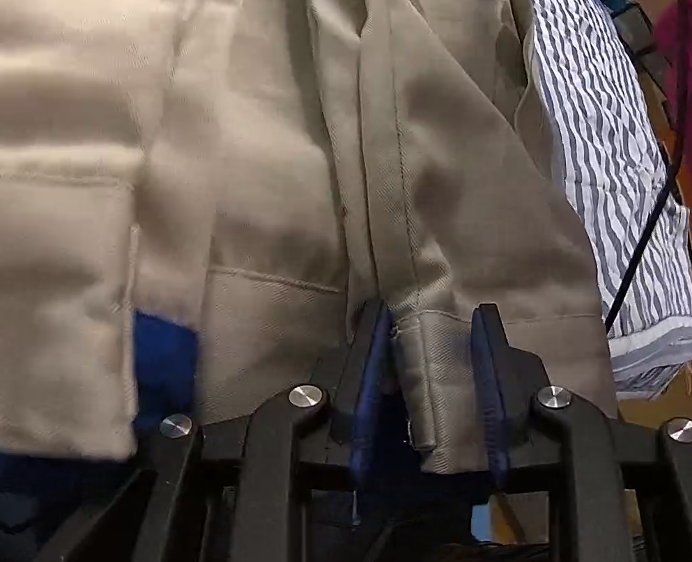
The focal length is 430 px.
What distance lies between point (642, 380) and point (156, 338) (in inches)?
15.77

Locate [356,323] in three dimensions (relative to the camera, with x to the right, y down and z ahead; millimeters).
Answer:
(3, 12, 120)

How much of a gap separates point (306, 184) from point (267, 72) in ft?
0.141

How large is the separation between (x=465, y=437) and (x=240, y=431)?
2.40 inches

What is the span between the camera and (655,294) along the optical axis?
294mm

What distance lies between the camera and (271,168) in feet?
0.381

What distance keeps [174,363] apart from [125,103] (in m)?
0.060

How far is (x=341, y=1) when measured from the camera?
0.138m

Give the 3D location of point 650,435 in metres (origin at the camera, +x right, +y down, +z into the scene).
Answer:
(0.057, 0.034, 0.065)

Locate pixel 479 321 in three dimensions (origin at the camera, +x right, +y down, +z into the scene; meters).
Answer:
(0.034, 0.011, 0.108)

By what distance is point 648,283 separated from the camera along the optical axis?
293mm

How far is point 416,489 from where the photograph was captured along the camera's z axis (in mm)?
122

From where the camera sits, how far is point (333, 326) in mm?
121

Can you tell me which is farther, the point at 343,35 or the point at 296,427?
the point at 343,35

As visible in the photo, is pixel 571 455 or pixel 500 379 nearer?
pixel 571 455

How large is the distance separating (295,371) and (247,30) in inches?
4.33

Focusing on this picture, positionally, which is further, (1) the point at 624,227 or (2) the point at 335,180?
(1) the point at 624,227

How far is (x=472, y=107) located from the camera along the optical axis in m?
0.131

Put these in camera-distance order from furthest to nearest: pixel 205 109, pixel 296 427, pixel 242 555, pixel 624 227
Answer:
pixel 624 227 > pixel 205 109 > pixel 296 427 > pixel 242 555

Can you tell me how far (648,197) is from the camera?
330mm

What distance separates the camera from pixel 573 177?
258 millimetres

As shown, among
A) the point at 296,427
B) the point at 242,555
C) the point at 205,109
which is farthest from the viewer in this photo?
the point at 205,109

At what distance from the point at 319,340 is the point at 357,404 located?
0.037 m
